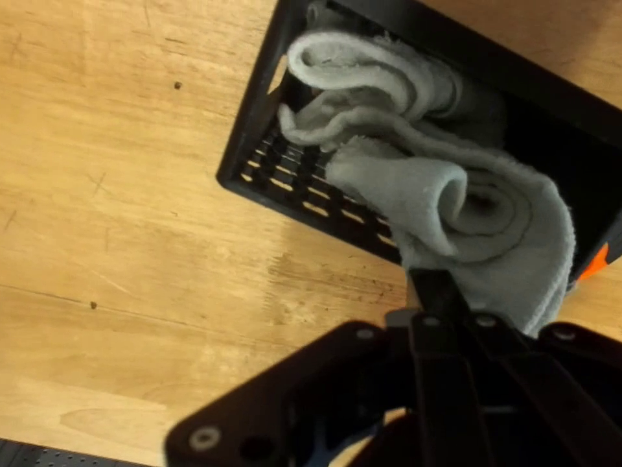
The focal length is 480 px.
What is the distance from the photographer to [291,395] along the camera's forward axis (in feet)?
0.315

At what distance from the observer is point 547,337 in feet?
0.378

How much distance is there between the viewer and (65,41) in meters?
0.281

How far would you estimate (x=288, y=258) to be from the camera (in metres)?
0.325

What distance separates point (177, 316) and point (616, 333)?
1.040 ft

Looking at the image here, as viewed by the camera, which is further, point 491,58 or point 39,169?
point 39,169

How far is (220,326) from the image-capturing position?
35.2cm

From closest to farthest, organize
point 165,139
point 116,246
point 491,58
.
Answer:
point 491,58
point 165,139
point 116,246

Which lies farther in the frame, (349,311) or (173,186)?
(349,311)

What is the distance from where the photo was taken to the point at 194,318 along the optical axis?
351 millimetres

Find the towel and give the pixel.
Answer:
(404, 169)

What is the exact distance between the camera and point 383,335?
12.1cm

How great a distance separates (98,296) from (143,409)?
10.6cm

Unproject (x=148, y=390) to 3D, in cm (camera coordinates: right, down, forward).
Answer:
(-12.7, 12.3, 38.2)

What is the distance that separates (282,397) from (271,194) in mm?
103

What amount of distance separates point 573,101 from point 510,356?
9.0 centimetres

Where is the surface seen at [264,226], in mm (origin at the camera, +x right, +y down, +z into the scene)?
(-31, -5, 317)

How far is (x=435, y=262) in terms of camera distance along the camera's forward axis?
16.2 centimetres
